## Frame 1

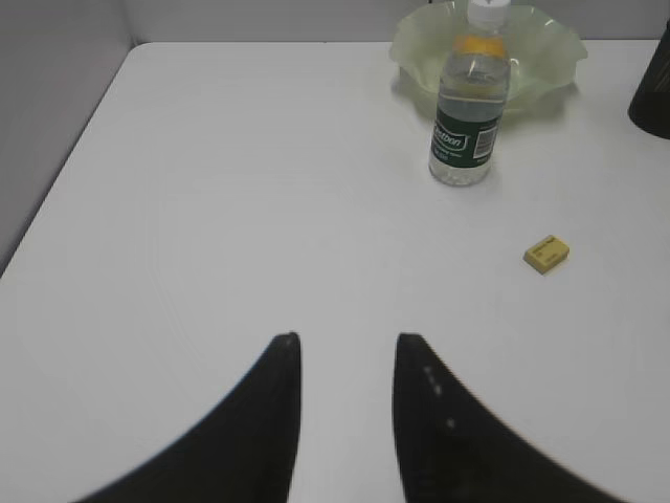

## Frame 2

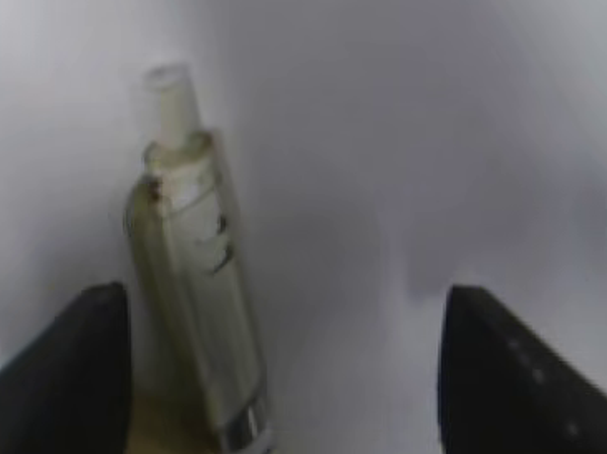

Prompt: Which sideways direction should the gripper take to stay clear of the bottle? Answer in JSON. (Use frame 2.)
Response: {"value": "right"}

